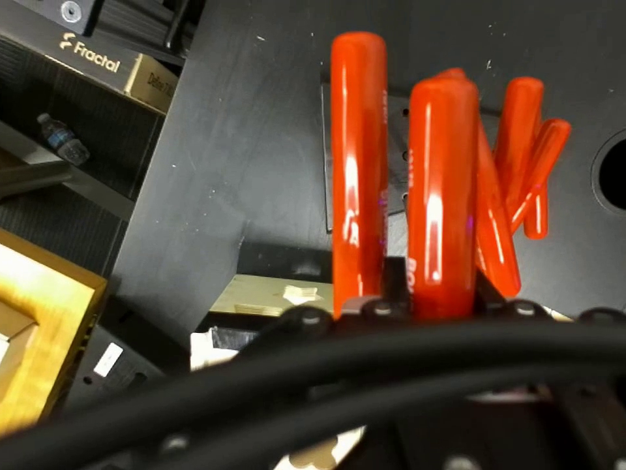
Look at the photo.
The red handle at column 441, row 189 appears at a camera distance of 0.127 meters.
The 3D distance between the spot at column 122, row 145 and the red handle at column 441, row 189 comes to 1.299 meters.
The camera sees the spot at column 614, row 102 at a depth of 0.439 meters.
The spot at column 222, row 87 lies at roughly 0.465 meters from the camera.
The vector from the spot at column 614, row 102 to the spot at column 63, row 316 has a length of 0.579 meters.
The depth of the spot at column 122, row 145 is 1.289 meters.
The spot at column 399, row 422 sits 0.086 meters from the camera.
